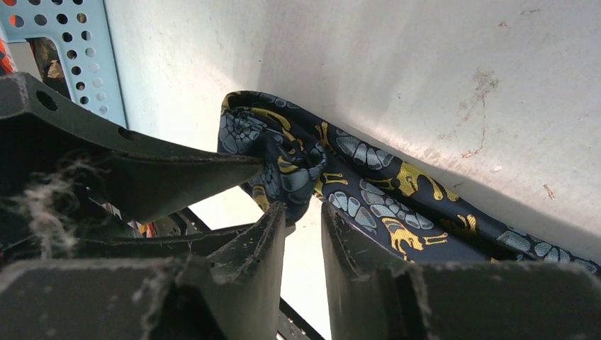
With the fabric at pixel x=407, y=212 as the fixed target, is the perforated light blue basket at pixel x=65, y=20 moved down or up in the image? down
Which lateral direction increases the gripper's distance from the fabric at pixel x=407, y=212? left
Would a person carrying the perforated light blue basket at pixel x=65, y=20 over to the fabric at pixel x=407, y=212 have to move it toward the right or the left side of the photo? right
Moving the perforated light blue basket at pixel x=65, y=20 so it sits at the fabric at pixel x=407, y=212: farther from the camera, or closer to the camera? closer
